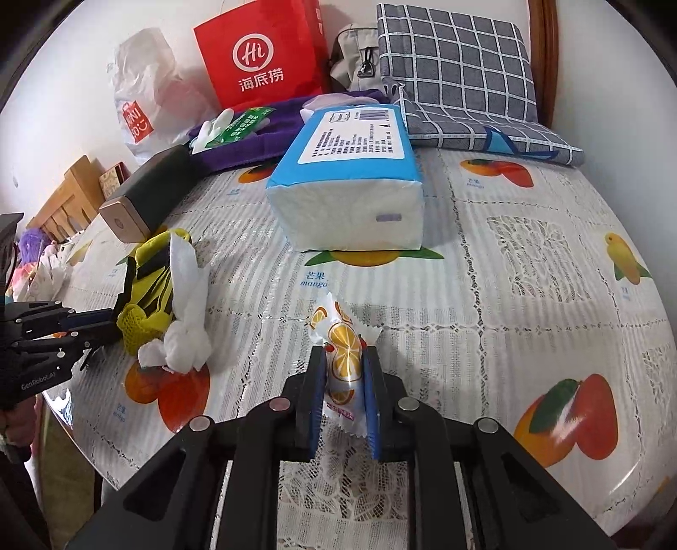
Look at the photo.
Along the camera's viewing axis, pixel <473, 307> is 13.5 centimeters out.
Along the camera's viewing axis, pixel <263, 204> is 23.0 centimeters out.
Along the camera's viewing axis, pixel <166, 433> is 11.0 centimeters out.
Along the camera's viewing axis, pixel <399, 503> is 8.5 centimeters out.
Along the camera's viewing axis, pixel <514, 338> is 12.0 centimeters out.
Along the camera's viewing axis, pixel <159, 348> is 11.7 centimeters out.
